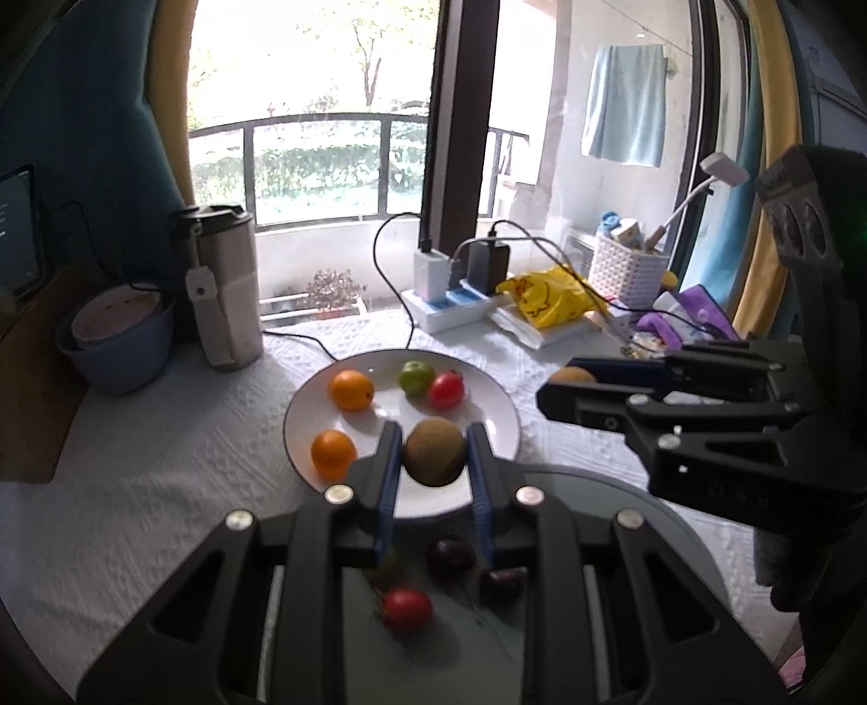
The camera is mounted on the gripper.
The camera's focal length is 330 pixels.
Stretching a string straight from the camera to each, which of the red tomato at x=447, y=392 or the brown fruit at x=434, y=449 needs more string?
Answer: The red tomato
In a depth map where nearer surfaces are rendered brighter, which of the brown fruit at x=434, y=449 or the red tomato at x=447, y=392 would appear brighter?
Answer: The brown fruit
